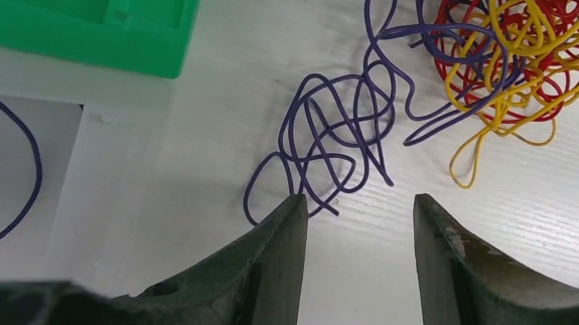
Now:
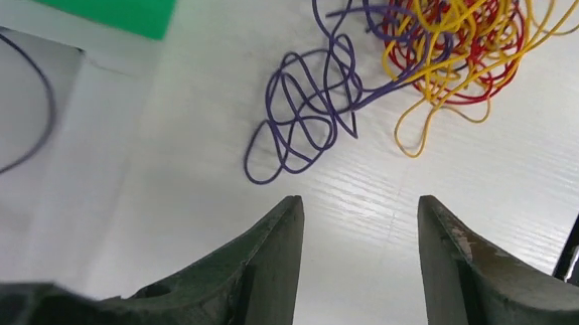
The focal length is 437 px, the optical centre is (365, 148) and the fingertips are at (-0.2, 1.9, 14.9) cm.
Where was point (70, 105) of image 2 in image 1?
[68, 168]
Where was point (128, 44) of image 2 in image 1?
[135, 88]
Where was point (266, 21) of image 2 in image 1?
[292, 41]
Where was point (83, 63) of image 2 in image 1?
[82, 120]
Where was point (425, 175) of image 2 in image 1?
[476, 205]
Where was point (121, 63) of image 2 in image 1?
[129, 113]
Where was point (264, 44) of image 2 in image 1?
[289, 69]
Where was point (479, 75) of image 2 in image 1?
[538, 90]
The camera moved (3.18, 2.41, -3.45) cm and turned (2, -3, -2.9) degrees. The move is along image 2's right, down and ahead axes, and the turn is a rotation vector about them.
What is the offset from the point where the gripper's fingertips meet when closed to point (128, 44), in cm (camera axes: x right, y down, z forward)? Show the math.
Same point in image 1: (135, 88)
Lens distortion: small
Without the rotation = (135, 88) rotated by (-2, 3, 2.9) degrees = (167, 94)
Disparity in y = 94 − 44 = 50 px
Pixels from centre = 94 − 148 = -54 px
Depth = (focal length × move down − pixels from centre × move ahead) / disparity = (437 × 2.41 − (-54) × (-3.45)) / 50 = (1053.17 − 186.3) / 50 = 866.87 / 50 = 17.3 cm
Right of the camera = (x − centre x) × depth / focal length = (128 − 365) × 17.3 / 437 = -9.4 cm
Down from the camera = (y − centre y) × depth / focal length = (44 − 148) × 17.3 / 437 = -4.1 cm
From the fingertips = (right, down, depth) − fingertips = (-9.4, -4.1, 17.3) − (-0.2, 1.9, 14.9) = (-9.2, -6.0, 2.4) cm
Would closing now pinch that exact spot? no
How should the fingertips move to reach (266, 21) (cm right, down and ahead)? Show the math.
Same point in image 1: (292, 41)
Lens distortion: small
Without the rotation = (292, 41) rotated by (-2, 3, 2.9) degrees = (321, 55)
Disparity in x = 321 − 266 = 55 px
Pixels from centre = 321 − 365 = -44 px
Depth = (focal length × move right − pixels from centre × move ahead) / disparity = (437 × 3.18 − (-44) × (-3.45)) / 55 = (1389.66 − 151.8) / 55 = 1237.86 / 55 = 22.5 cm
Right of the camera = (x − centre x) × depth / focal length = (266 − 365) × 22.5 / 437 = -5.1 cm
Down from the camera = (y − centre y) × depth / focal length = (21 − 148) × 22.5 / 437 = -6.5 cm
From the fingertips = (right, down, depth) − fingertips = (-5.1, -6.5, 22.5) − (-0.2, 1.9, 14.9) = (-4.9, -8.4, 7.6) cm
Would closing now pinch that exact spot? no
